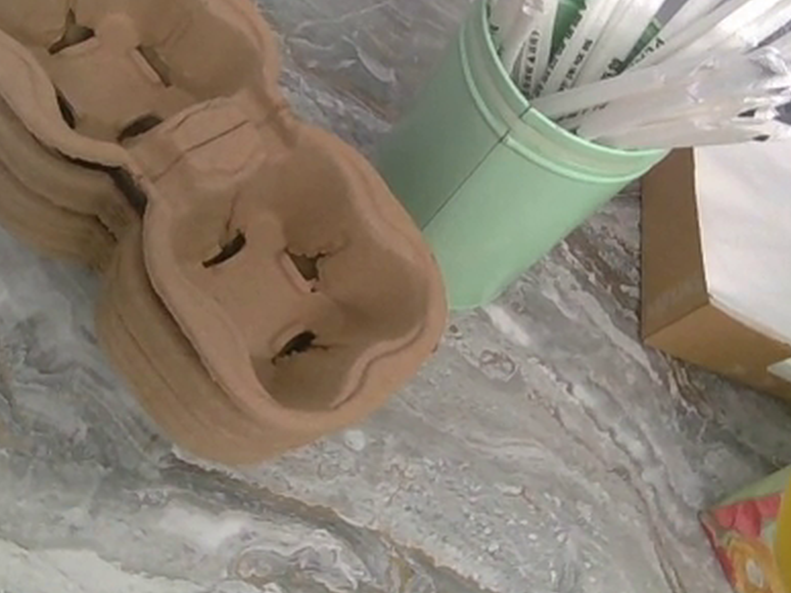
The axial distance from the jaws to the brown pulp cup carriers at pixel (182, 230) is eighteen centimetres.
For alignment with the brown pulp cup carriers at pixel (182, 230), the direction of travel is left.
